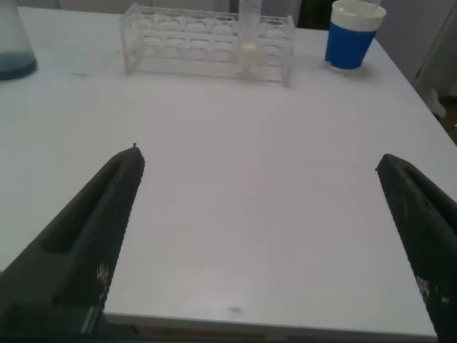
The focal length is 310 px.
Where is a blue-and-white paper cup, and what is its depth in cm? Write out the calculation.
Position in the image: (358, 15)
Endpoints: (328, 32), (373, 38)
Size in pixels = √((373 − 328)² + (38 − 32)²) = 45 px
True size ≈ 6.5 cm
Distance = focal length × true size / size in pixels = 310 × 6.5 / 45 = 44.8 cm
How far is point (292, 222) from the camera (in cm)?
27.6
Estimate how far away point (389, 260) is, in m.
0.25
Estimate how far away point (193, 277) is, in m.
0.23
